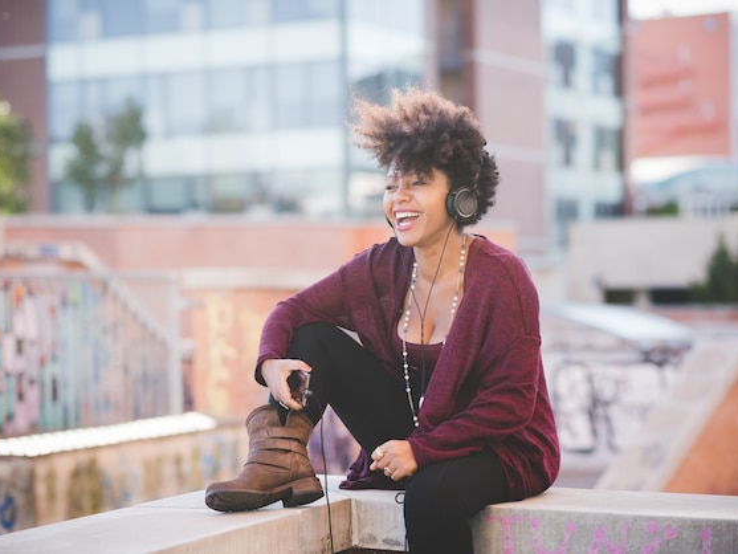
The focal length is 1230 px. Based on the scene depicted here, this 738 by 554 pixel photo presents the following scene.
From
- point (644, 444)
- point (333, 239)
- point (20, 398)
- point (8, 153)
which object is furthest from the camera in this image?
point (8, 153)

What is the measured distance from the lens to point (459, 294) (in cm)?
421

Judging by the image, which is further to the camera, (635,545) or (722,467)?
(722,467)

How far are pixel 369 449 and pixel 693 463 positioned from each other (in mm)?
7207

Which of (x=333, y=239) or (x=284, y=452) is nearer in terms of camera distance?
(x=284, y=452)

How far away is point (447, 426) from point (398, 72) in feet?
125

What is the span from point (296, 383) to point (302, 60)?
35.9m

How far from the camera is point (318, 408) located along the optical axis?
4203 millimetres

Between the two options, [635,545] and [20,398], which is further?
[20,398]

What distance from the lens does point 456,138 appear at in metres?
4.19

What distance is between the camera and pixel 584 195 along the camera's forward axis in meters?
52.3

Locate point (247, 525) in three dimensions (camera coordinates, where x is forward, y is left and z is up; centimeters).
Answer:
(370, 37, -74)

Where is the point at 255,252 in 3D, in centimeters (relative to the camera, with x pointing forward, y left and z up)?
(2807, 259, 56)

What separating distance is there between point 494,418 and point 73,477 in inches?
192

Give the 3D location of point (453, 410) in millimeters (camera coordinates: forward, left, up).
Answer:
(4079, -280, -440)

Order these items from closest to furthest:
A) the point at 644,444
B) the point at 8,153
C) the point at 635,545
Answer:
the point at 635,545 < the point at 644,444 < the point at 8,153

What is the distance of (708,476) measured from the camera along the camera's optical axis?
441 inches

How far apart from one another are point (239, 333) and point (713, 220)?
31.8 m

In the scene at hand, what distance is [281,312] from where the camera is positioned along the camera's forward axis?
4.32 m

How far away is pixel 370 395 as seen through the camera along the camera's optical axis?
4266 mm

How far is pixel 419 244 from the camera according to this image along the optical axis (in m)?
4.27

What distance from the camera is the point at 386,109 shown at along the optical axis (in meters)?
4.31

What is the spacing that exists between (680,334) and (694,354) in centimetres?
935
